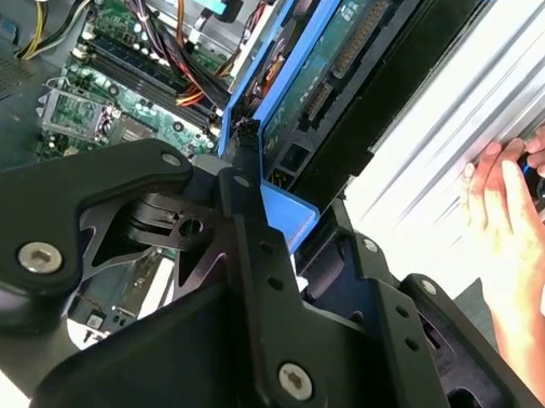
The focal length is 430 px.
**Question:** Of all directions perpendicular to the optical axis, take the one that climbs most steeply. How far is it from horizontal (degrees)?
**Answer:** 30

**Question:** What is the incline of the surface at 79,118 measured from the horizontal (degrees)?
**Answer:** 1

